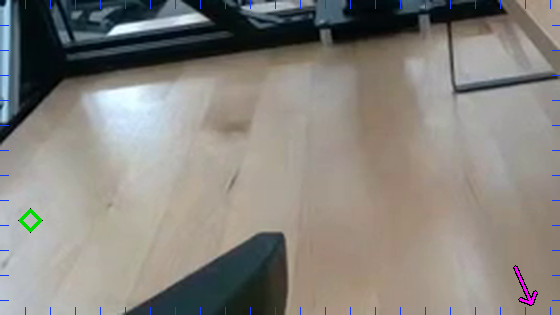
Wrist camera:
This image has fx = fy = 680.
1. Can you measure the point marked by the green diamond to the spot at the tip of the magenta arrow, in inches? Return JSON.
{"value_in": 14}
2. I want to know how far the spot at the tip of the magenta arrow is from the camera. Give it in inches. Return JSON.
{"value_in": 13}
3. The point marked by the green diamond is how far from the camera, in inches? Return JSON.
{"value_in": 20}
